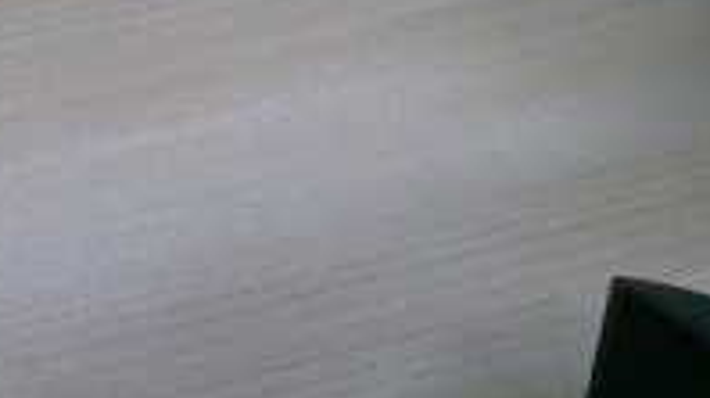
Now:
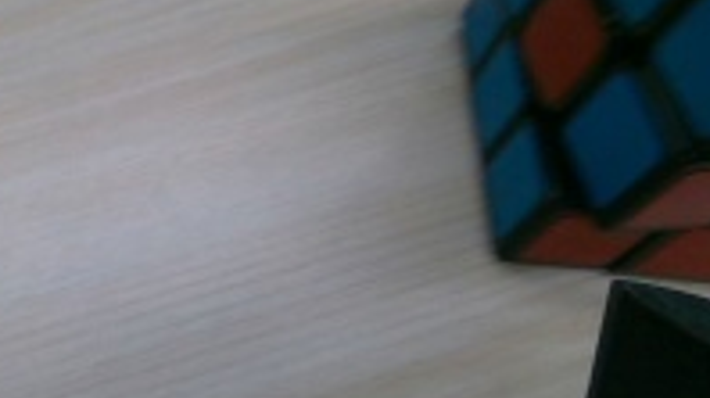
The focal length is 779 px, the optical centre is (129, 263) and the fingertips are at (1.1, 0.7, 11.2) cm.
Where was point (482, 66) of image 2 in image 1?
out of view
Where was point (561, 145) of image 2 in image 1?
out of view
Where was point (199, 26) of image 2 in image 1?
out of view
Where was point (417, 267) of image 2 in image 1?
out of view
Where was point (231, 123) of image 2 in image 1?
[483, 60]
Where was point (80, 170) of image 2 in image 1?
[311, 104]
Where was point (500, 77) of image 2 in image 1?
out of view
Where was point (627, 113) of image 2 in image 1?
out of view
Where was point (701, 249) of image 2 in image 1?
out of view
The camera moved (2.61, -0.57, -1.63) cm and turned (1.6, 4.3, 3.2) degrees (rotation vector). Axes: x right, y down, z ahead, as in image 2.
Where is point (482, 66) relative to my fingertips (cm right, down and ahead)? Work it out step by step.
Same point in image 1: out of view, so can't triangulate
Depth by eye ≈ 14.3 cm
Right of the camera = (x − centre x) × depth ÷ focal length = (482 − 129) × 14.3 ÷ 779 = 6.5 cm
Down from the camera = (y − centre y) × depth ÷ focal length = (66 − 263) × 14.3 ÷ 779 = -3.6 cm
From the fingertips = (right, down, depth) − fingertips = (6.5, -3.6, 14.3) − (1.1, 0.7, 11.2) = (5.4, -4.3, 3.1) cm
Between the fingers? no
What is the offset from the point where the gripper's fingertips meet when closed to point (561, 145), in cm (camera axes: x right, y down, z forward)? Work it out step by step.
Same point in image 1: out of view, so can't triangulate
Depth by eye ≈ 11.9 cm
Right of the camera = (x − centre x) × depth ÷ focal length = (561 − 129) × 11.9 ÷ 779 = 6.6 cm
Down from the camera = (y − centre y) × depth ÷ focal length = (145 − 263) × 11.9 ÷ 779 = -1.8 cm
From the fingertips = (right, down, depth) − fingertips = (6.6, -1.8, 11.9) − (1.1, 0.7, 11.2) = (5.5, -2.5, 0.7) cm
Between the fingers? no
